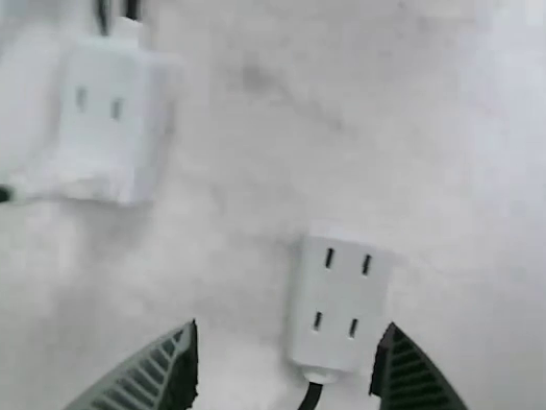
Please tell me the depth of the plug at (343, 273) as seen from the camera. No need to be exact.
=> 157 millimetres.
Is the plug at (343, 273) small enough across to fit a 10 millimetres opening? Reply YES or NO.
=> NO.
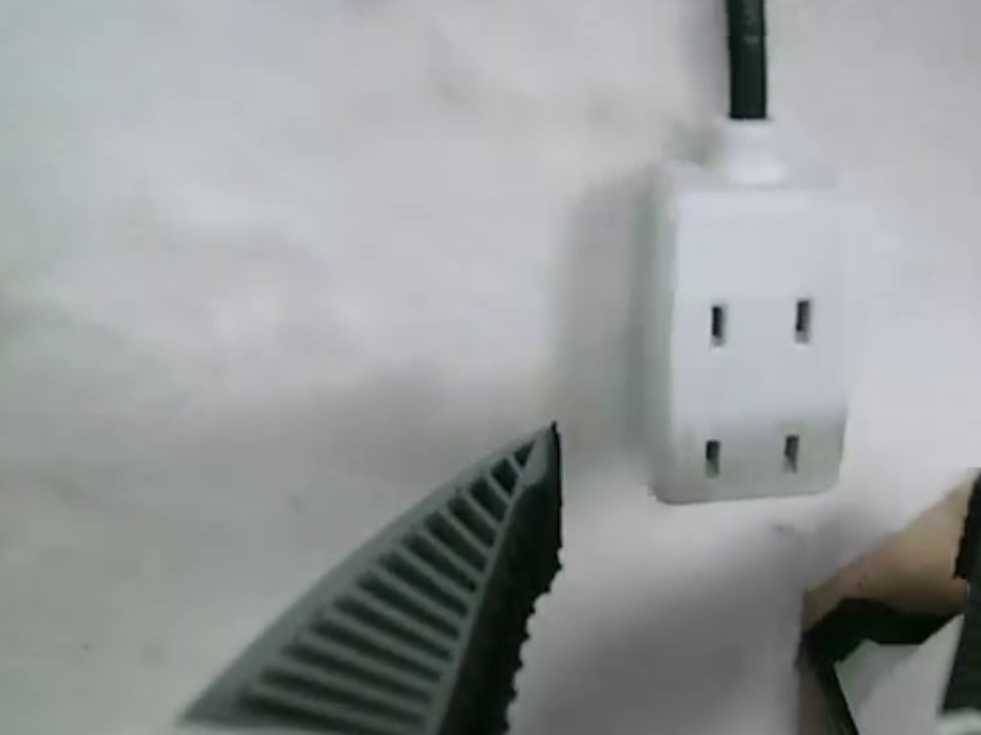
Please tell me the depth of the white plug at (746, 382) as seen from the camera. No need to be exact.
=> 139 millimetres.
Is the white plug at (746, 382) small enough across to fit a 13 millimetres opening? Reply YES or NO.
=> NO.
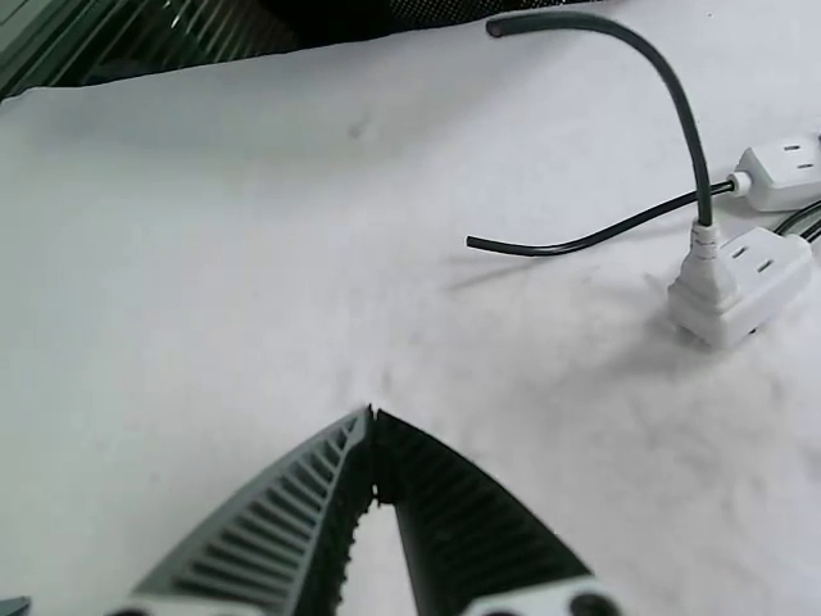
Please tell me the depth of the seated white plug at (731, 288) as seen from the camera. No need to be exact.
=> 212 millimetres.
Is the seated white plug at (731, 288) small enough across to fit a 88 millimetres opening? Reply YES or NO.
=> YES.
